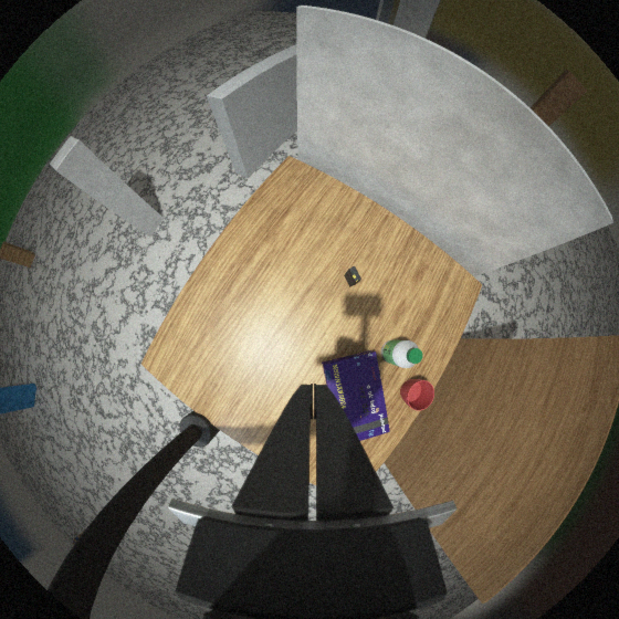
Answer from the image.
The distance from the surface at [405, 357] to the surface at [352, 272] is 204 mm.
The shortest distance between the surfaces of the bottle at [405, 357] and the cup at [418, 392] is 49 mm.
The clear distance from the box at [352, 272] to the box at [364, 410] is 153 mm.
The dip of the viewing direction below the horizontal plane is 84°.
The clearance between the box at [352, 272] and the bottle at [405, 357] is 153 mm.
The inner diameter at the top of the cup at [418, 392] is 68 mm.
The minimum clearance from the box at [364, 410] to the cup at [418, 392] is 49 mm.
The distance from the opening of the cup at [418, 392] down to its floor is 54 mm.
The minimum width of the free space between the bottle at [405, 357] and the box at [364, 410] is 25 mm.
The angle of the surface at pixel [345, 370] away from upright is 90°.
